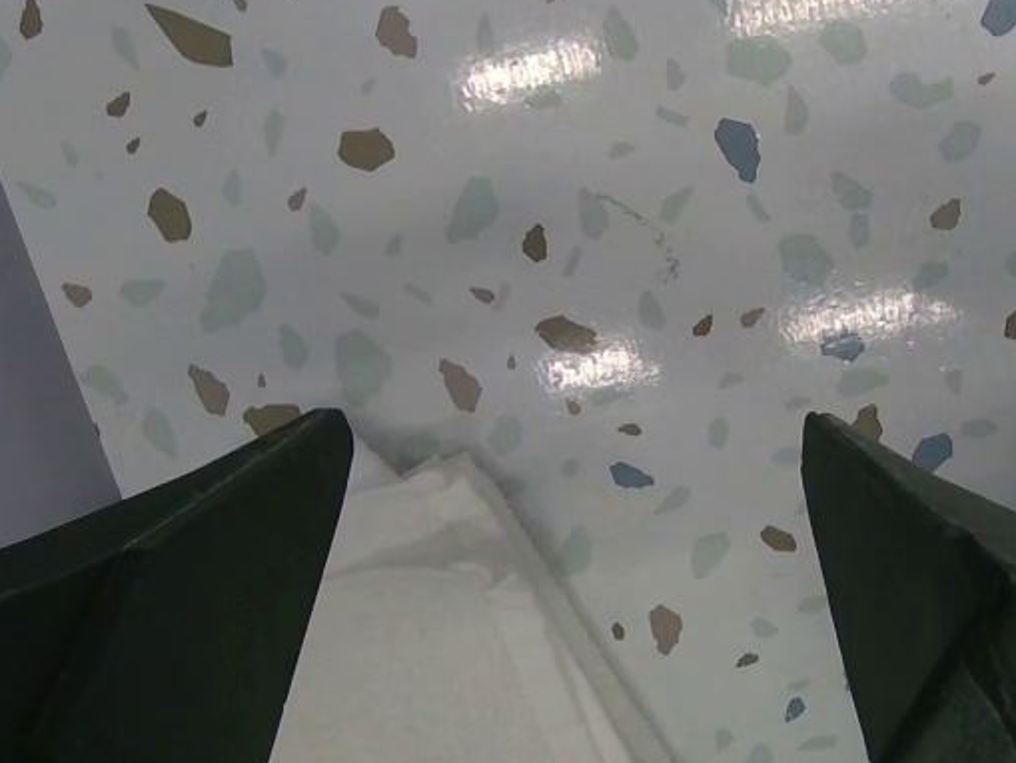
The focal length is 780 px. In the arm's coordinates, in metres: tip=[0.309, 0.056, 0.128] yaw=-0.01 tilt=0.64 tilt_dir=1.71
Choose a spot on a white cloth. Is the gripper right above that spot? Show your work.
White cloth: at (450, 660)
Going straight down, the gripper lands at: (624, 298)
Offset right in the picture ~ -0.057 m
Offset up in the picture ~ -0.124 m
Picture right, in the arm's axes = (cos(yaw), sin(yaw)) = (cos(-0.01), sin(-0.01)) = (1.000, -0.010)
Picture up, in the arm's axes = (-sin(yaw), cos(yaw)) = (0.010, 1.000)
Move = offset right * picture right + offset up * picture up = -0.057 * (1.000, -0.010) + (-0.124) * (0.010, 1.000) = (-0.058, -0.123) m
Goal = tip + move = (0.309, 0.056) + (-0.058, -0.123) = (0.251, -0.067) m
Distance to move = sqrt((-0.058)**2 + (-0.123)**2) = 0.136 m
Lined up (within 0.02 m)? 0.136 >= 0.02, so no
